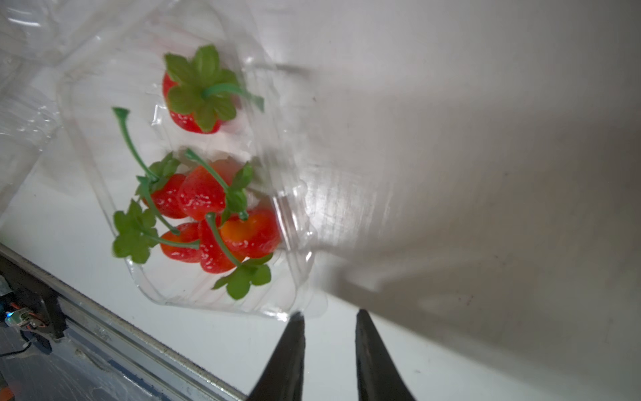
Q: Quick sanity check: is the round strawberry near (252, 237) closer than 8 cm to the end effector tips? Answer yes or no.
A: Yes.
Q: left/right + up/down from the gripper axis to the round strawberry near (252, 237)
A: Left by 2.9 cm, up by 3.3 cm.
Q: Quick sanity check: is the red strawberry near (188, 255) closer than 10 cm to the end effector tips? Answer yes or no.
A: Yes.
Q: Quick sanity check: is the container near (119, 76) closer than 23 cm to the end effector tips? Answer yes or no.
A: Yes.
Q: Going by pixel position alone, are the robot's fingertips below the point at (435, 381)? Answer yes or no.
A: No.
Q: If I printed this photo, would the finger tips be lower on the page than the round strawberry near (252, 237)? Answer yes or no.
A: Yes.
